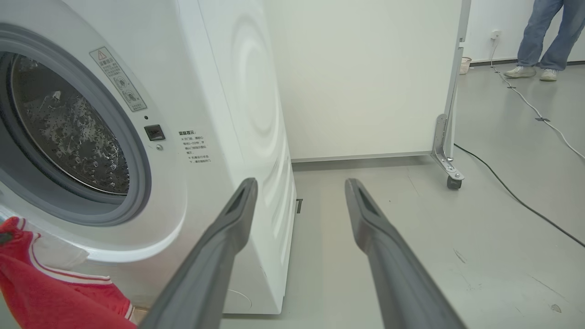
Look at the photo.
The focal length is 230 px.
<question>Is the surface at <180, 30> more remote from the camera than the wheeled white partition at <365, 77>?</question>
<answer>nope</answer>
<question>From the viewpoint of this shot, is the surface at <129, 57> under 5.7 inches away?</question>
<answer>nope</answer>
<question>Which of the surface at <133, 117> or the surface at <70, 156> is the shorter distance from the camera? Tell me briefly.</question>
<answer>The surface at <133, 117> is nearer.</answer>
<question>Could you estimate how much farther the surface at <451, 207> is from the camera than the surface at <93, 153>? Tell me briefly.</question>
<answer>10.2 inches farther.</answer>
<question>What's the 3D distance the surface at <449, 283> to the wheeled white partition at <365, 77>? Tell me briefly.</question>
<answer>About 26.8 inches.</answer>
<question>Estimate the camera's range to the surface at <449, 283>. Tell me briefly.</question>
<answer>Roughly 21.4 inches.</answer>
